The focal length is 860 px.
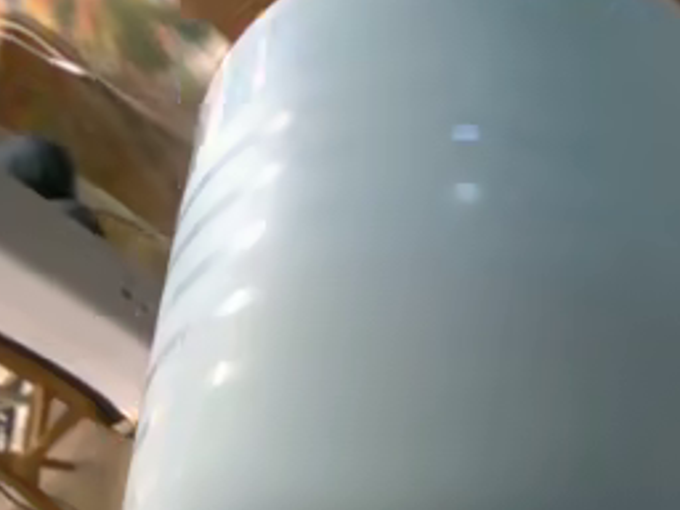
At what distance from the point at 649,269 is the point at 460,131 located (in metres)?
0.020

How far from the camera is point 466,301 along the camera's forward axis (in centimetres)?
6.7

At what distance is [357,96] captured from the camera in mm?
80

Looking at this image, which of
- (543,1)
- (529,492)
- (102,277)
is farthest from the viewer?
(102,277)

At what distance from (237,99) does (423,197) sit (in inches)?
1.11

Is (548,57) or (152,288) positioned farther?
(152,288)

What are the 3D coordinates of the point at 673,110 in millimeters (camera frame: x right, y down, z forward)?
(32, -14, 81)

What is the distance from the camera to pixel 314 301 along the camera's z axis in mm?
72

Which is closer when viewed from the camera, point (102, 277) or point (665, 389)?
point (665, 389)

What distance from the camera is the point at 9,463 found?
2.136m

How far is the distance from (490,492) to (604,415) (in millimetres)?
11

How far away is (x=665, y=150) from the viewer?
0.077 metres

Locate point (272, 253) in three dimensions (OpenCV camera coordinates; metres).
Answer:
(-0.006, 0.000, 0.077)

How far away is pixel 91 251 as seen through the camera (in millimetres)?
435

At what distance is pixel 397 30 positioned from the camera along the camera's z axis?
0.083m

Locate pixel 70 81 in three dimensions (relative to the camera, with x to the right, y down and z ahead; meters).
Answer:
(-0.708, -0.458, 2.420)

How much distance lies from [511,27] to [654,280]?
1.08 inches

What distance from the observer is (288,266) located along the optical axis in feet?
0.246

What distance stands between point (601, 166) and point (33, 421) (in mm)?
2546

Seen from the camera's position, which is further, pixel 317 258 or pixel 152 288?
pixel 152 288

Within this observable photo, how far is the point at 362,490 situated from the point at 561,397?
0.016 m

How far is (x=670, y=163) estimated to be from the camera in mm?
77

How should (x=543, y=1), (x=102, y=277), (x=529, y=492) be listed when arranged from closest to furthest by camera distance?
(x=529, y=492) → (x=543, y=1) → (x=102, y=277)
